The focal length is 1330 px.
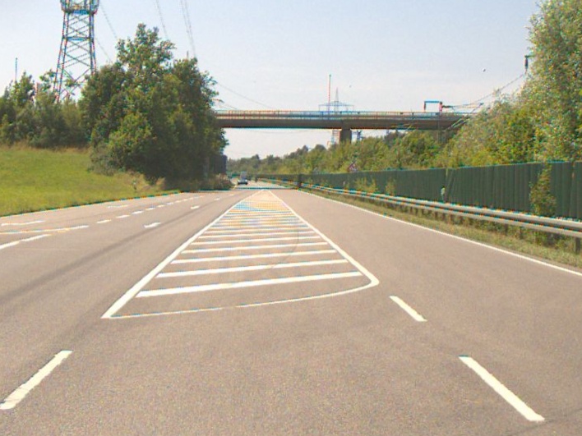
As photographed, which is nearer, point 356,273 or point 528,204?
point 356,273

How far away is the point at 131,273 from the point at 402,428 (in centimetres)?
1293

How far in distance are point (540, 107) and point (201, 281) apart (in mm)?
24603

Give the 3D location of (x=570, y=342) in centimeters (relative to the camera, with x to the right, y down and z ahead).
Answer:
(264, 113, 1282)

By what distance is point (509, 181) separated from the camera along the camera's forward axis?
120 ft

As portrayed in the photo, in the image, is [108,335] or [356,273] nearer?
[108,335]

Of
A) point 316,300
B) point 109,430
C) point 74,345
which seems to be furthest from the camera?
point 316,300

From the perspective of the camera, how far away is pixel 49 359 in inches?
443

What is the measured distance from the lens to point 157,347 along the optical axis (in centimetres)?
1196

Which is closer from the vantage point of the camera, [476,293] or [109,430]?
[109,430]

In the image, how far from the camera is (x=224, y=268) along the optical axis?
869 inches

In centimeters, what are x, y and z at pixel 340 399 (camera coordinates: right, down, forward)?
(34, 121, 937)

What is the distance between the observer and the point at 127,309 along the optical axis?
15.4m

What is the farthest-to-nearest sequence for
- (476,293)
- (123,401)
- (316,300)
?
1. (476,293)
2. (316,300)
3. (123,401)

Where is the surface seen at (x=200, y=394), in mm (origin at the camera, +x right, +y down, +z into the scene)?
(-641, 1192, 9440)

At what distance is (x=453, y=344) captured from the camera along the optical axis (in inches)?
492

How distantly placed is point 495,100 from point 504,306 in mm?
44832

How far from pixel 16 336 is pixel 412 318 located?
4545 mm

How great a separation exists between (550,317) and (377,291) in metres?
3.57

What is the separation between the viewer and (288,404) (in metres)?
9.18

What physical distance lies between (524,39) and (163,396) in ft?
106

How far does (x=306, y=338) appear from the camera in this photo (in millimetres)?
12831

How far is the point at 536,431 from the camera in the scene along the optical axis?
27.4 feet
